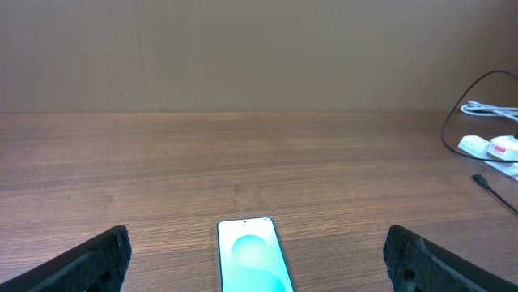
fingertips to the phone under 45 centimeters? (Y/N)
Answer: Y
